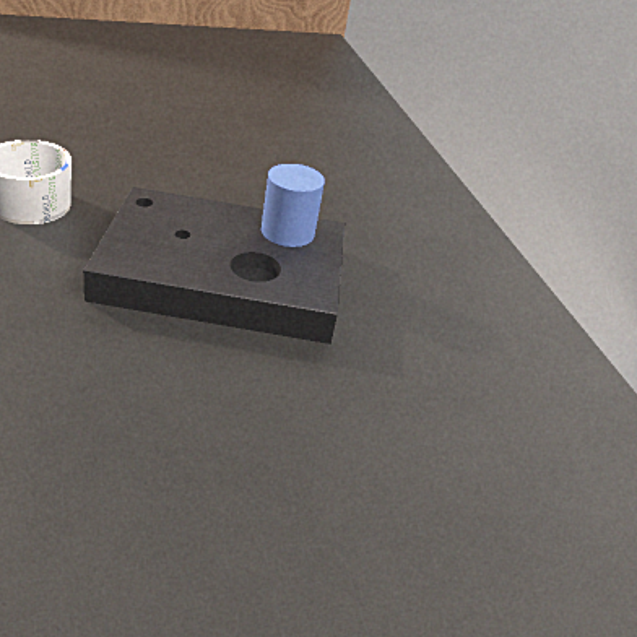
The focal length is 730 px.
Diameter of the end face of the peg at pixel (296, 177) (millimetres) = 35
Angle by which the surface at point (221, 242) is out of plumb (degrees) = 90
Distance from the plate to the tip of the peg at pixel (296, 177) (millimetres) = 40
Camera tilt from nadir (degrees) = 52
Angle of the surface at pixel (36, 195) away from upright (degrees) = 3
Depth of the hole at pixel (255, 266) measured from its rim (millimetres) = 11
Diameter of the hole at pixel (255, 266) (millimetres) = 31
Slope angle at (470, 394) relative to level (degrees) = 0
